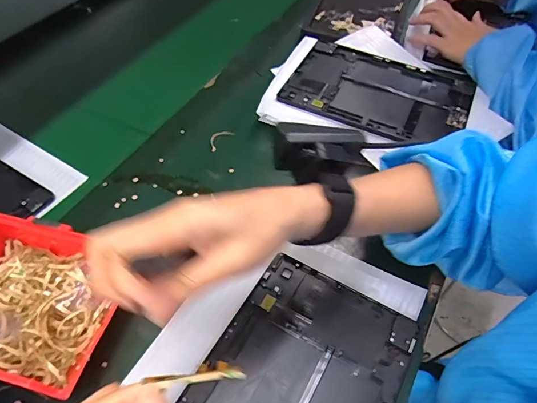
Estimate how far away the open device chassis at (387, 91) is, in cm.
52.5
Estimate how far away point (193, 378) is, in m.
0.217
